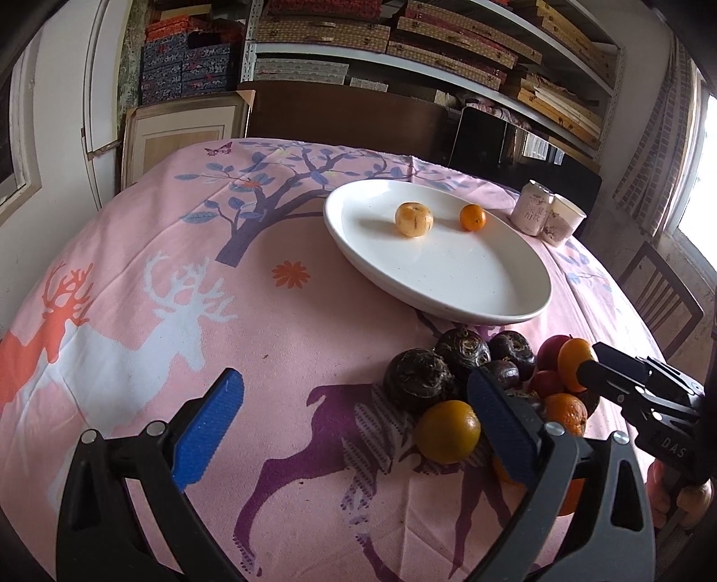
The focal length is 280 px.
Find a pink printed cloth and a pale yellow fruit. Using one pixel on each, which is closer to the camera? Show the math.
Pink printed cloth: pixel (135, 269), depth ≈ 18.6 cm
Pale yellow fruit: pixel (413, 218), depth ≈ 28.1 cm
Depths: 18.6 < 28.1
Answer: pink printed cloth
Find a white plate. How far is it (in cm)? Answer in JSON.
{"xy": [448, 309], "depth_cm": 17.7}
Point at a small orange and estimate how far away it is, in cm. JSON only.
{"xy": [472, 217], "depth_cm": 32.4}
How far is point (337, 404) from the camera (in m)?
0.15
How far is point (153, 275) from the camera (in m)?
0.19
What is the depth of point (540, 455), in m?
0.06
